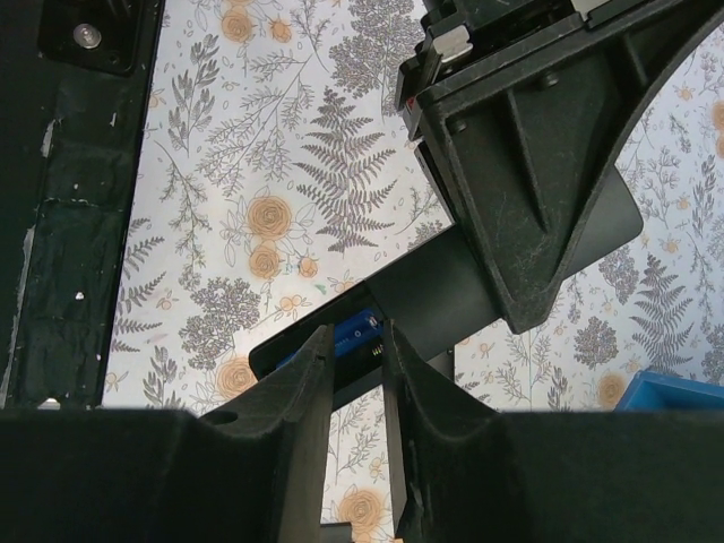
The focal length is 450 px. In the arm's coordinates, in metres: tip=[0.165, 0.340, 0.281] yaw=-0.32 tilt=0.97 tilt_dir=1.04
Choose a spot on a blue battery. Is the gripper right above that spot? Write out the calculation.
Blue battery: pixel (364, 328)
Going straight down, the gripper lands at: (351, 332)
Offset right in the image ≈ 0.005 m
Offset up in the image ≈ 0.002 m
Image right, in the arm's axes = (cos(yaw), sin(yaw)) = (cos(-0.32), sin(-0.32)) = (0.949, -0.315)
Image up, in the arm's axes = (-sin(yaw), cos(yaw)) = (0.315, 0.949)
Move = offset right × image right + offset up × image up = 0.005 × (0.949, -0.315) + 0.002 × (0.315, 0.949) = (0.005, 0.000) m
New position = tip + move = (0.165, 0.340) + (0.005, 0.000) = (0.170, 0.340) m
Length of the move = √(0.005² + 0.000²) = 0.005 m
Lined up (within 0.02 m)? 0.005 < 0.02, so yes
